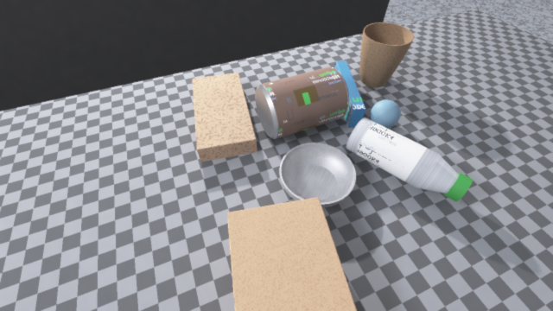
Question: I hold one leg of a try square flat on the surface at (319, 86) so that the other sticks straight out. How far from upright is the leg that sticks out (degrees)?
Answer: 26

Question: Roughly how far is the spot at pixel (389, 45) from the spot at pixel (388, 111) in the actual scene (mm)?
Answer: 99

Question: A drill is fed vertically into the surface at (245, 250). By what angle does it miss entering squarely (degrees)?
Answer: 0

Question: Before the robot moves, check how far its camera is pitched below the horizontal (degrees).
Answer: 50

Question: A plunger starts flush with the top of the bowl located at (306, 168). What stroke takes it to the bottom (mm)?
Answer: 23

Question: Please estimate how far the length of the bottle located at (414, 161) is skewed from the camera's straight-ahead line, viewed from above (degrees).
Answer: 50

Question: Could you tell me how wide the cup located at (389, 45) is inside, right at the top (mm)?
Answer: 71

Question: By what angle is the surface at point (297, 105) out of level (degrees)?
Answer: 51

